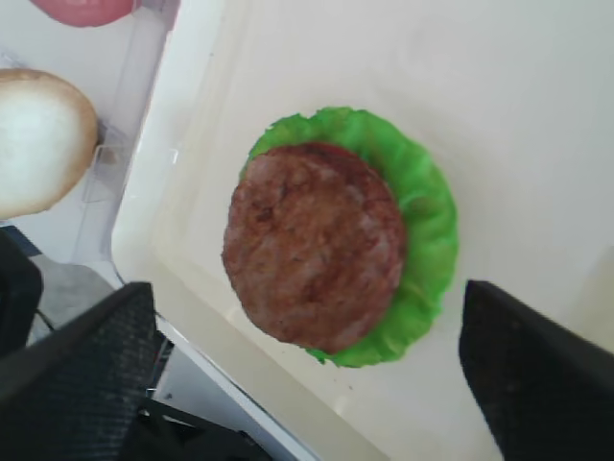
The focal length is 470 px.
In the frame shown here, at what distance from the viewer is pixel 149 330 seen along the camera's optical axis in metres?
0.116

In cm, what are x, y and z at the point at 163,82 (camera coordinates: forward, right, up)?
(25.9, -8.0, 7.3)

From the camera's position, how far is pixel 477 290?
0.111 m

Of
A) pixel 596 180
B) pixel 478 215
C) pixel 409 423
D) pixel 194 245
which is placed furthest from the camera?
pixel 194 245

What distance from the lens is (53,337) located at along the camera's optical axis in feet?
0.292

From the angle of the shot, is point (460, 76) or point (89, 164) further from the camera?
point (89, 164)

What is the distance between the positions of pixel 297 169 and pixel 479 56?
3.48 inches

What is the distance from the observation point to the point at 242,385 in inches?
10.55

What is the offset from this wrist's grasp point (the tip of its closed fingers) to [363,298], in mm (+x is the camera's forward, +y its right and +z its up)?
(61, 21, -7)

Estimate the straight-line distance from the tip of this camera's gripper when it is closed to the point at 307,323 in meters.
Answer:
0.069

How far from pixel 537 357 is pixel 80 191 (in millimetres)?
337

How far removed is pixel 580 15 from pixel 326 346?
0.158 m

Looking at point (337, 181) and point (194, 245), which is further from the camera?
point (194, 245)

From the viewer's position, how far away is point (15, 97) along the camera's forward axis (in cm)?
25.7

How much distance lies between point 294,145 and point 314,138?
0.46 inches

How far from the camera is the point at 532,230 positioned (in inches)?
7.71

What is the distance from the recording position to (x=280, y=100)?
24.9cm

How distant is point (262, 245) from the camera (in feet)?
0.638

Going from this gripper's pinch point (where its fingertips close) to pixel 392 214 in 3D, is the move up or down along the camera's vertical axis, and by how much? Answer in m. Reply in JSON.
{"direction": "up", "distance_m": 0.025}

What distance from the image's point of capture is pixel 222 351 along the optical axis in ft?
0.917

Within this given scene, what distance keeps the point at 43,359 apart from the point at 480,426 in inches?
8.04

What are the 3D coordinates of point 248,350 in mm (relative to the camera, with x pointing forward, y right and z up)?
(284, -37, -81)

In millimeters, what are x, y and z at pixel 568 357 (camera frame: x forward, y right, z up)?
(82, 45, -25)

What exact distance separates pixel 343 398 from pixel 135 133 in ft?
0.645

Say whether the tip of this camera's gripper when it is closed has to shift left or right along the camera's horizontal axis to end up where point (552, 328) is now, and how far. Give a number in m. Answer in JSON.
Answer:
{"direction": "right", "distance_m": 0.048}

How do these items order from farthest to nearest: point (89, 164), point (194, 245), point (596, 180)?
point (89, 164), point (194, 245), point (596, 180)

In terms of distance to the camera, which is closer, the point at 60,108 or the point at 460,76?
the point at 460,76
